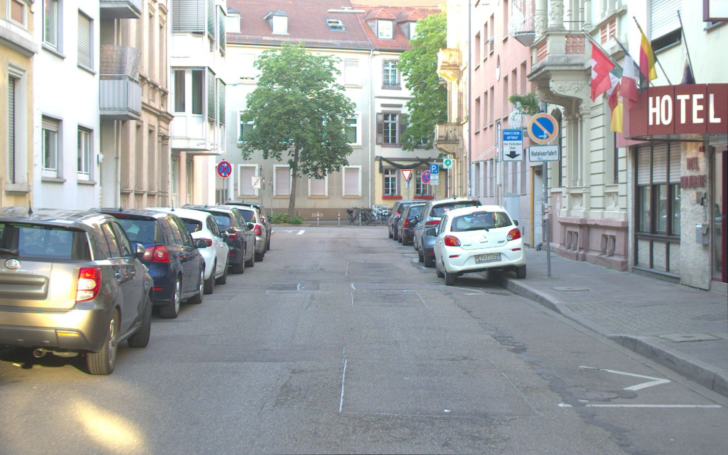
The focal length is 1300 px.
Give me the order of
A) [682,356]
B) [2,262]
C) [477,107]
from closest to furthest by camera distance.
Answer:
[2,262]
[682,356]
[477,107]

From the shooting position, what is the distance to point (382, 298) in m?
21.3

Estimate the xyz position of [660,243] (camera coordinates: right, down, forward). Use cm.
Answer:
(579, 40, 2517)

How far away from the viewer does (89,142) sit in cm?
3002

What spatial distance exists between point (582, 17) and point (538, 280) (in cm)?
1064

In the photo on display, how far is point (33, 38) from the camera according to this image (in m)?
24.0

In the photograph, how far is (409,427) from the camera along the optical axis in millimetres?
9111

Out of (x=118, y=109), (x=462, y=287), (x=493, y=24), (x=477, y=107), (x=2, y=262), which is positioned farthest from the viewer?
(x=477, y=107)

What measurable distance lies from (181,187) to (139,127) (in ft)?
26.8

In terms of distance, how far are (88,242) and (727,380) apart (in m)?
5.73

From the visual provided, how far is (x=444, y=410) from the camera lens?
32.3ft

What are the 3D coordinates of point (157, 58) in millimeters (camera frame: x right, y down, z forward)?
(-6320, -5060, 40196)

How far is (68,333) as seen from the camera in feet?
36.3

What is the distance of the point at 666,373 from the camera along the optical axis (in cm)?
1228

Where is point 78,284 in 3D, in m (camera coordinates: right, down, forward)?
(-2.48, 0.53, 11.36)

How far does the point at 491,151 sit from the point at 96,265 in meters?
43.2

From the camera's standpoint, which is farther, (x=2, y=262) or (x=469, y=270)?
(x=469, y=270)

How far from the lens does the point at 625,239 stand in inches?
1104

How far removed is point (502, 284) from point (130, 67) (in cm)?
1237

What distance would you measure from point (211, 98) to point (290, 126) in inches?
1208

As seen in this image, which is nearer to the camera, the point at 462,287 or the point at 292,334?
the point at 292,334

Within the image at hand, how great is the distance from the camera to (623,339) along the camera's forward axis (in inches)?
605
